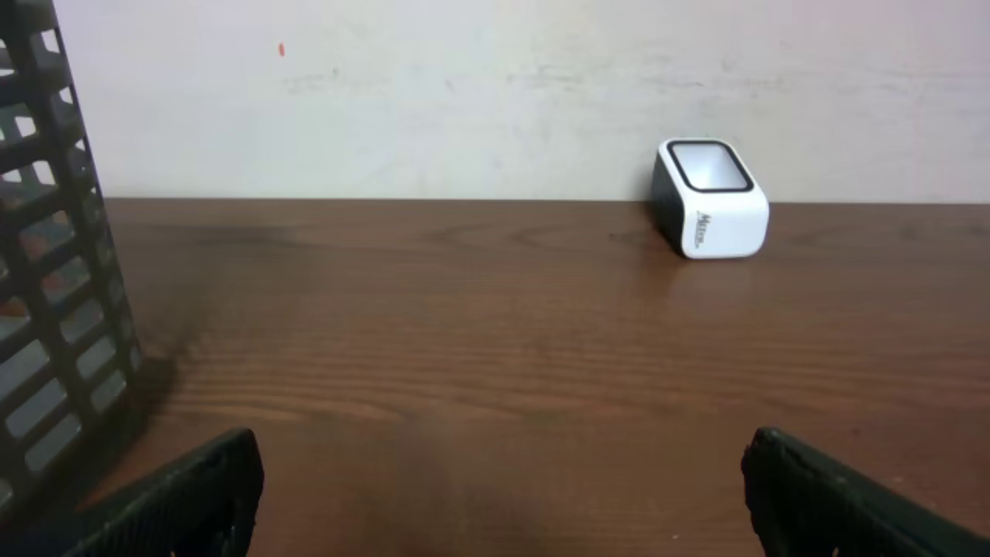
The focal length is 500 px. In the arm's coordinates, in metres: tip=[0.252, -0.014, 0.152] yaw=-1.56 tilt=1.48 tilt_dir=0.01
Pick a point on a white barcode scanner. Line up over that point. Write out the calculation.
White barcode scanner: pixel (709, 200)
Spot straight below the gripper: below the image
Offset right in the image: about 0.203 m
Offset up in the image: about 0.384 m
Image right, in the arm's axes = (cos(yaw), sin(yaw)) = (cos(-1.56), sin(-1.56)) = (0.011, -1.000)
Image up, in the arm's axes = (-sin(yaw), cos(yaw)) = (1.000, 0.011)
Move = offset right * image right + offset up * image up = 0.203 * (0.011, -1.000) + 0.384 * (1.000, 0.011) = (0.386, -0.199) m
Target = tip + move = (0.252, -0.014) + (0.386, -0.199) = (0.638, -0.213) m
Distance to move = sqrt(0.386^2 + (-0.199)^2) = 0.434 m
Lined up to begin with (within 0.02 m)? 0.434 >= 0.02, so no
